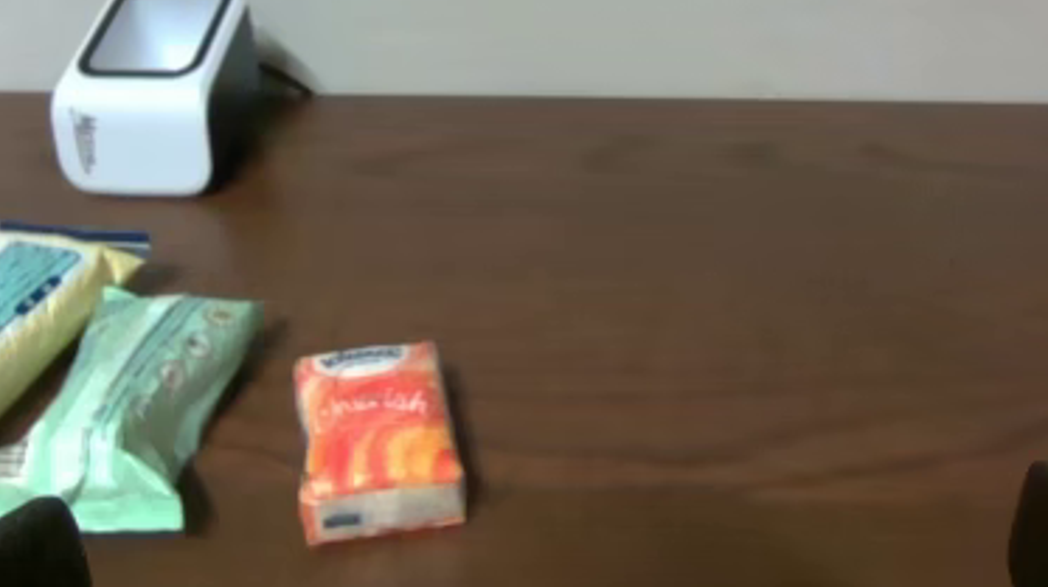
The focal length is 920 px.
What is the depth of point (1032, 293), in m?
0.41
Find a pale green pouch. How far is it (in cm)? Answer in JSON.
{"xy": [113, 442], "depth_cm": 29.2}
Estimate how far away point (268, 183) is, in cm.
51.6
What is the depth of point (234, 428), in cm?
34.7
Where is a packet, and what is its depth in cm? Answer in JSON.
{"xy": [380, 464], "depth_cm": 29.0}
